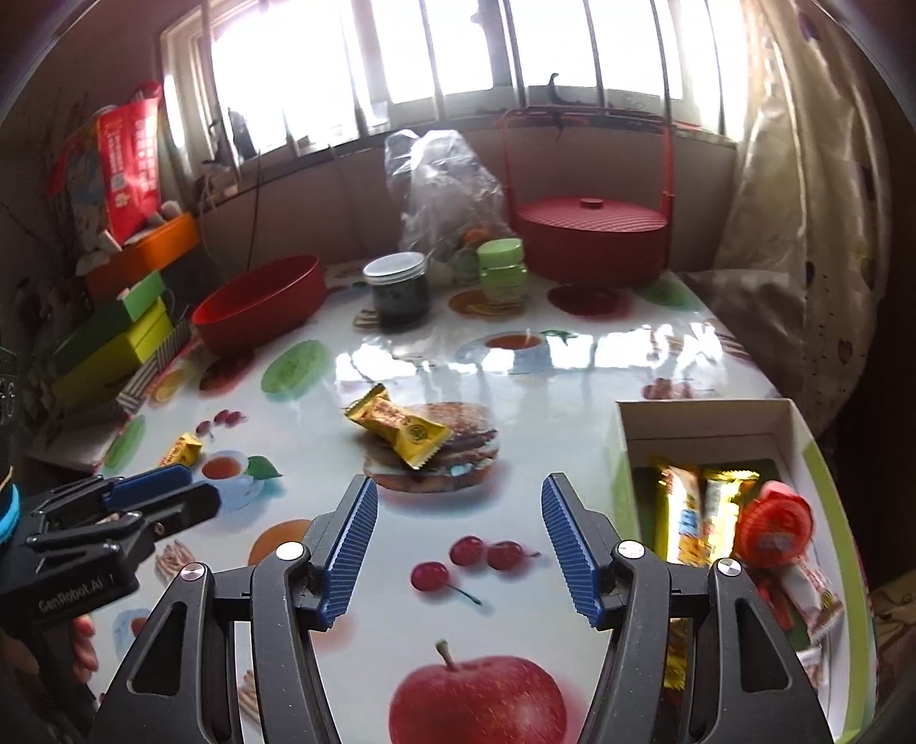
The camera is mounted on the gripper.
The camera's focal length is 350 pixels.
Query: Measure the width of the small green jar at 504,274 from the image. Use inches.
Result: 1.9 inches
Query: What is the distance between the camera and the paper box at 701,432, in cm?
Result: 19.6 centimeters
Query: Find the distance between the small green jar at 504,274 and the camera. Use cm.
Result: 36.0 centimeters
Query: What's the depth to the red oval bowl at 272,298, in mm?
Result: 378 millimeters
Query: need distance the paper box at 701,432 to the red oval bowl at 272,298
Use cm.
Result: 45.4 centimeters
